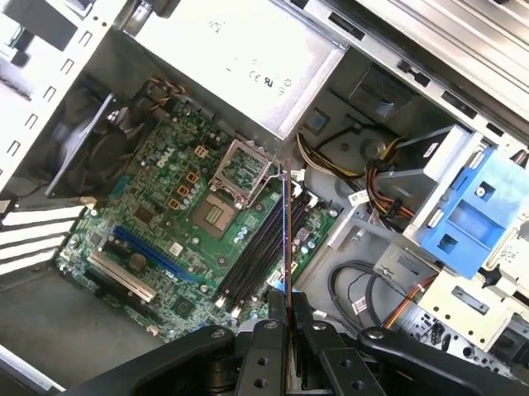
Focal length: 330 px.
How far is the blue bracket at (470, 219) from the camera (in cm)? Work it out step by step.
Real size ≈ 8.0 cm
Endpoints: (442, 261), (511, 161)
Apparent size = sqrt((511 - 442)^2 + (261 - 161)^2) = 121 px
Distance from the camera = focal length * real size / apparent size = 330 * 8.0 / 121 = 21.8 cm
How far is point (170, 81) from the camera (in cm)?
30.8
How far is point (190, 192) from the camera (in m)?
0.373
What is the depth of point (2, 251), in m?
0.288
